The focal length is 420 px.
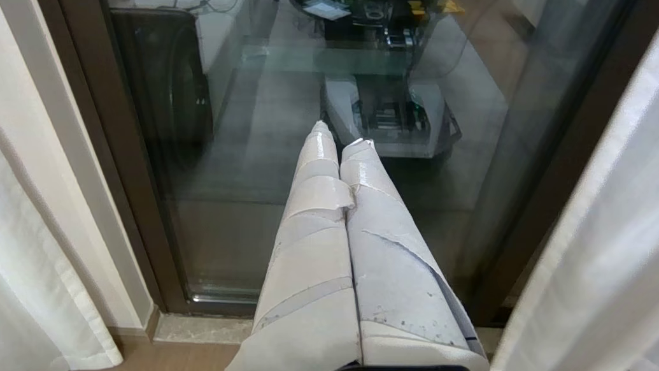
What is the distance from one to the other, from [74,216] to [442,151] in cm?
77.9

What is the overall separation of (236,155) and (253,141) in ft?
0.18

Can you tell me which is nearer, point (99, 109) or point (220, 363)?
point (99, 109)

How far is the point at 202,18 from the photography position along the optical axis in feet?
2.20

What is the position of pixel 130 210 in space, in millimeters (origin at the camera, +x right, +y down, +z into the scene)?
(-487, 62, 974)

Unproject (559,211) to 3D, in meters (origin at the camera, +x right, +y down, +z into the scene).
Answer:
(0.507, 0.059, 0.938)

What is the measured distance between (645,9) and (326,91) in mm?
500

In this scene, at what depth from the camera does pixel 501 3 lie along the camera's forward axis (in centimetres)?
64.8

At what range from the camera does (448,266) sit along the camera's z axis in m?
1.14

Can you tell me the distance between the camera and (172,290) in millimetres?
1230

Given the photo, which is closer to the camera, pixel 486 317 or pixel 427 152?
pixel 427 152

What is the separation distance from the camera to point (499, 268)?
1104 mm

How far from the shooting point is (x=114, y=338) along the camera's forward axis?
1.22 metres

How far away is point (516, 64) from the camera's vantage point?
71.7 centimetres

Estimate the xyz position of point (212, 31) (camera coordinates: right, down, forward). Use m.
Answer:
(-0.198, -0.261, 0.686)

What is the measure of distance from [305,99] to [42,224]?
0.57m

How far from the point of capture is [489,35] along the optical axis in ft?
2.23

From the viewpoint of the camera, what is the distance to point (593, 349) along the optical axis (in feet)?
3.28

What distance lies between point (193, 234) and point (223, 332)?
0.39 m

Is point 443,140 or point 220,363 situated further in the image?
point 220,363

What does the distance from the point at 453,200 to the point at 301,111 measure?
41.2cm
